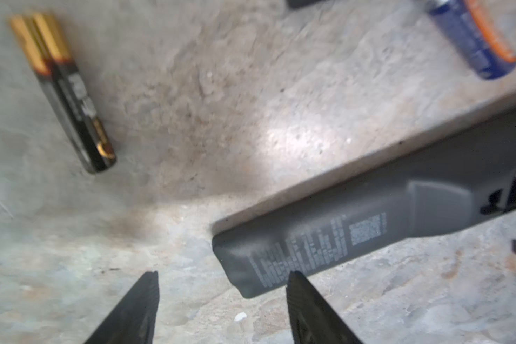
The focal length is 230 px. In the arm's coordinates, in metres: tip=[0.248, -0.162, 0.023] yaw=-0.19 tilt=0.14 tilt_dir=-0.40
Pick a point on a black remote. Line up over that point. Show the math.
Black remote: pixel (372, 227)
Spot straight below the gripper: (218, 264)
Offset right in the picture ≈ 0.067 m
Offset up in the picture ≈ 0.014 m
Picture right, in the arm's axes = (cos(yaw), sin(yaw)) = (cos(-0.19), sin(-0.19)) = (0.982, -0.189)
Picture up, in the arm's axes = (-sin(yaw), cos(yaw)) = (0.189, 0.982)
Move = offset right * picture right + offset up * picture up = 0.067 * (0.982, -0.189) + 0.014 * (0.189, 0.982) = (0.068, 0.001) m
New position = tip + move = (0.248, -0.162) + (0.068, 0.001) = (0.316, -0.161) m
Length of the move = sqrt(0.068^2 + 0.001^2) = 0.068 m
Lined up before moving (within 0.02 m)? 0.068 >= 0.02, so no
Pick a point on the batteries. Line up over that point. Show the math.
Batteries: pixel (62, 92)
Spot straight below the gripper: (218, 264)
Offset right in the picture ≈ -0.041 m
Offset up in the picture ≈ 0.071 m
Picture right, in the arm's axes = (cos(yaw), sin(yaw)) = (cos(-0.19), sin(-0.19)) = (0.982, -0.189)
Picture up, in the arm's axes = (-sin(yaw), cos(yaw)) = (0.189, 0.982)
Move = offset right * picture right + offset up * picture up = -0.041 * (0.982, -0.189) + 0.071 * (0.189, 0.982) = (-0.027, 0.077) m
New position = tip + move = (0.248, -0.162) + (-0.027, 0.077) = (0.221, -0.085) m
Length of the move = sqrt((-0.027)^2 + 0.077^2) = 0.082 m
Lined up before moving (within 0.02 m)? 0.082 >= 0.02, so no
